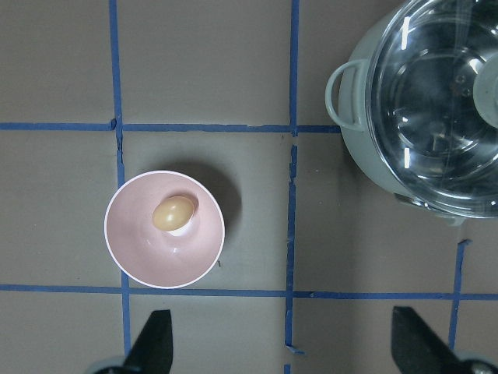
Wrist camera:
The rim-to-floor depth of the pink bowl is 6.4cm.
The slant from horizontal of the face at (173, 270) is 73 degrees.
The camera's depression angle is 81 degrees.
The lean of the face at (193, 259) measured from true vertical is 23 degrees.
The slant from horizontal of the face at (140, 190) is 65 degrees.
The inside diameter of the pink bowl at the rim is 14.0cm.
